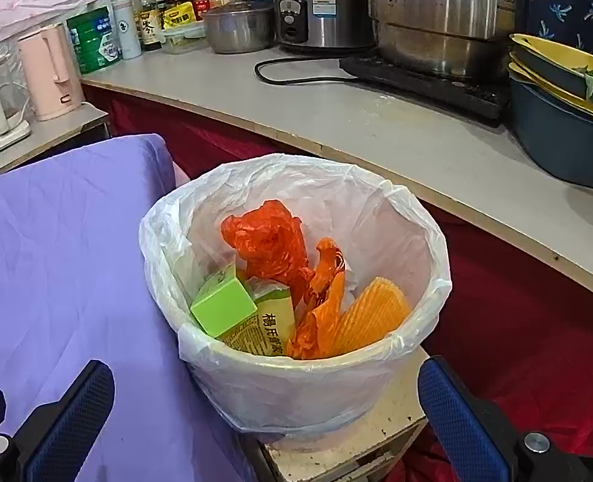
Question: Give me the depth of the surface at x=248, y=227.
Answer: 29.2 cm

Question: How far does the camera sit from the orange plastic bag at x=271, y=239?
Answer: 30.1 cm

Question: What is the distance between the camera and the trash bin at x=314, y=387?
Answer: 23.8 cm

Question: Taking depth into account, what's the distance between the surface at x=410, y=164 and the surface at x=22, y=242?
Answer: 45.7 cm

